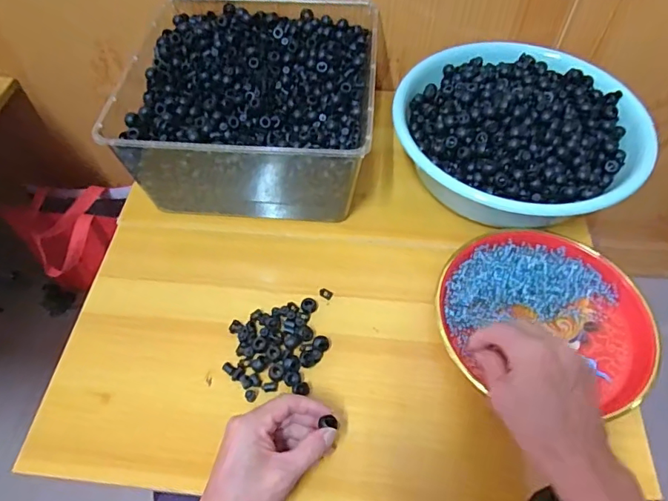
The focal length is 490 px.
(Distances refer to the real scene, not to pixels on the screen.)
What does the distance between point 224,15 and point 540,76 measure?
42.7 centimetres

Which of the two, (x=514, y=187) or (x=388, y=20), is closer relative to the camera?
(x=514, y=187)

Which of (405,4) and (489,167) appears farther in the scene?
(405,4)

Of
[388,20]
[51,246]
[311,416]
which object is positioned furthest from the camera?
[51,246]

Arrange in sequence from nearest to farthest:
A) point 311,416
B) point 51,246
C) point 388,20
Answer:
point 311,416
point 388,20
point 51,246

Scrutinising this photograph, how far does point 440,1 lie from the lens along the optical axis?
2.112 feet

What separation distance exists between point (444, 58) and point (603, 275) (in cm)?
33.6

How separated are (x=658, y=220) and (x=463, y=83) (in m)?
0.590

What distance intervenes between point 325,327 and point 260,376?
0.087 metres

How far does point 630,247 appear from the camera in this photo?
39.88 inches

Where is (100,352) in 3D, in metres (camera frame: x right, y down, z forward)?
(-0.254, 0.111, 0.524)

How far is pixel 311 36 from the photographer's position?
0.650 m

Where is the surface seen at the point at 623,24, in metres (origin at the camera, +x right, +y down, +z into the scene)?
(0.379, -0.298, 0.649)

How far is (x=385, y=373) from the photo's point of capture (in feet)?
1.703

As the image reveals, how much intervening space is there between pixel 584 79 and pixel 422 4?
0.232 metres

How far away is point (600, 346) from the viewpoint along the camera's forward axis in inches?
20.58

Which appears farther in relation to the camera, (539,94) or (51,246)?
(51,246)

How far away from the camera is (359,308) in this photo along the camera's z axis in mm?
556

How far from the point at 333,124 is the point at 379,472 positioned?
0.400 meters

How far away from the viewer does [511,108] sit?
1.860 ft

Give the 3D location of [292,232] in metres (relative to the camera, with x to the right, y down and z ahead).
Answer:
(-0.056, -0.024, 0.650)

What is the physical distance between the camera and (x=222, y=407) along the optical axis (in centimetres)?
49.1

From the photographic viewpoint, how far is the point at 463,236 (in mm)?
621
